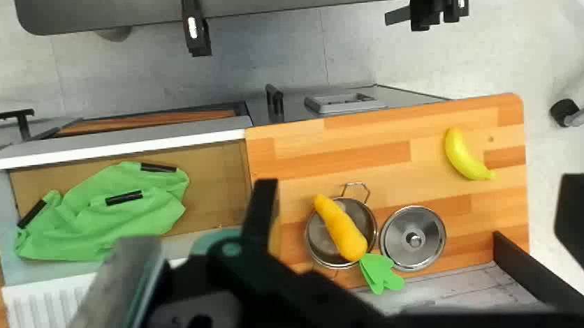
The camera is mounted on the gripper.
Is the lid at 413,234 less than 1in wide?
A) Yes
B) No
B) No

If the yellow banana toy at 469,165 marks the destination, how far should the lid at 413,234 travel left/right, up/down and forward/back as the camera sees it?
A) right: 2.9in / up: 4.0in / back: 0.9in
B) right: 2.9in / down: 4.0in / back: 0.9in
C) left: 2.9in / up: 4.0in / back: 0.9in
D) left: 2.9in / down: 4.0in / back: 0.9in
A) right: 2.9in / up: 4.0in / back: 0.9in

